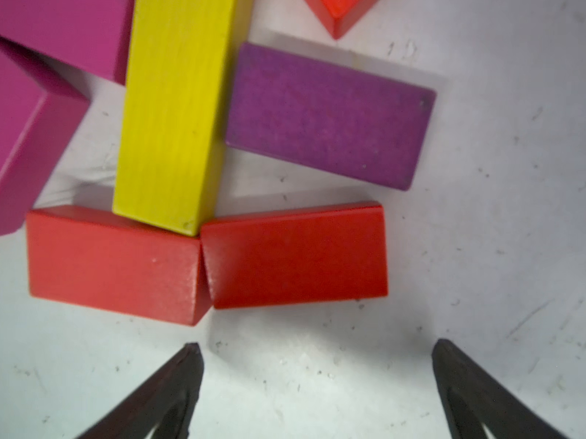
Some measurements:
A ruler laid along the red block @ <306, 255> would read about 6 cm.
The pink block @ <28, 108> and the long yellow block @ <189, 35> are 6 cm apart.
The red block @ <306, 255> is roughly 3 cm across.
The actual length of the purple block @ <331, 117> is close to 6 cm.
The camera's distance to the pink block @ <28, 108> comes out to 8 cm.
